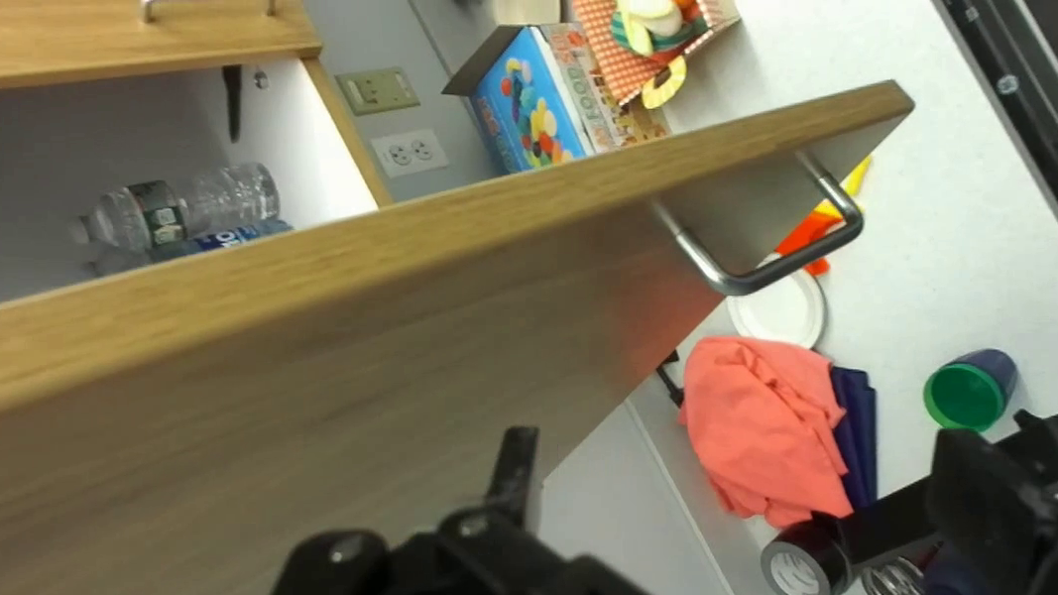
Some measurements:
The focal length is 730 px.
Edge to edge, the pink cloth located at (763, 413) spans 221 mm.
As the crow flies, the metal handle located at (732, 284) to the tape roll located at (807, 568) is 906 mm.
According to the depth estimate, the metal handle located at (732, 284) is 262 mm from the camera.
